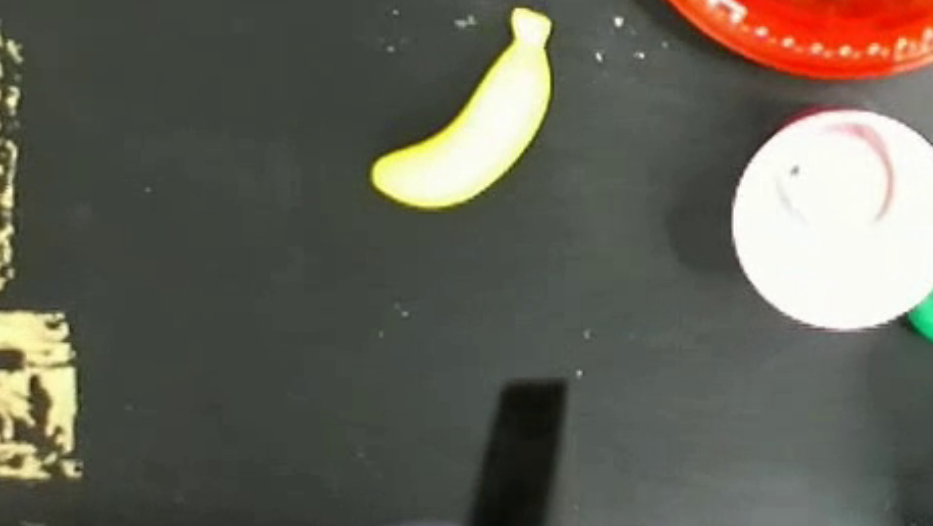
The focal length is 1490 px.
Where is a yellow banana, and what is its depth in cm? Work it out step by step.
Location: (447, 168)
Edge pixels: (405, 205), (545, 53)
Size in pixels = sqrt((545 - 405)^2 + (205 - 53)^2) = 207 px
Real size: about 8.3 cm
Distance from the camera = focal length * real size / size in pixels = 1490 * 8.3 / 207 = 59.7 cm
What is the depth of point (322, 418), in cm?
64.4
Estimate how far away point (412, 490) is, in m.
0.65
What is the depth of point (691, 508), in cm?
65.4
